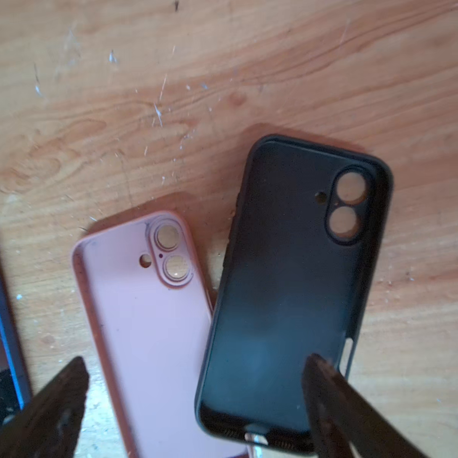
The black case @ [297, 275] measures 0.077 meters across.
Seen from the camera, the dusty-pink phone case @ [147, 310] lies at a depth of 0.157 meters.
The object referred to as the black case @ [297, 275] is roughly 0.154 meters long.
Relative to the camera, the black case @ [297, 275] sits at a depth of 0.143 meters.
